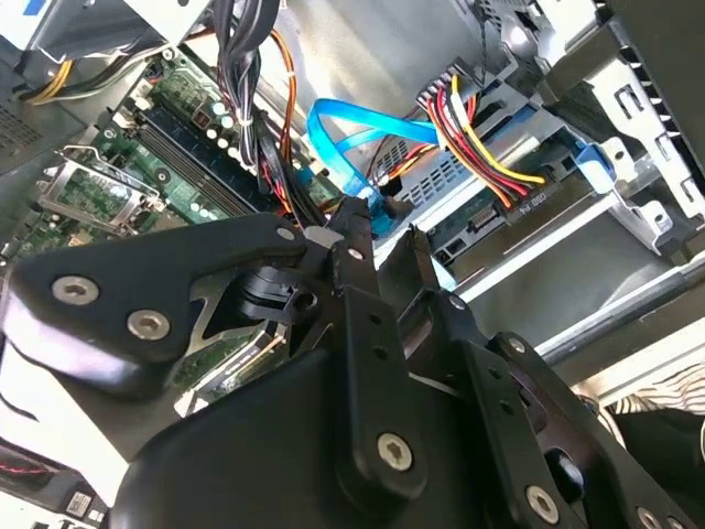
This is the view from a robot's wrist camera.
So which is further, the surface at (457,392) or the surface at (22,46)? surface at (22,46)
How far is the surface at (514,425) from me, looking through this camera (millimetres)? 79
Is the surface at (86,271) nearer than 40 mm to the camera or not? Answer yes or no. No.
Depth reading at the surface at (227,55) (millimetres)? 203
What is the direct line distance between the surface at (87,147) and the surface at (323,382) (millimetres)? 284
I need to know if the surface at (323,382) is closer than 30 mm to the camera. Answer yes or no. No.
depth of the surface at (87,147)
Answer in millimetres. 285
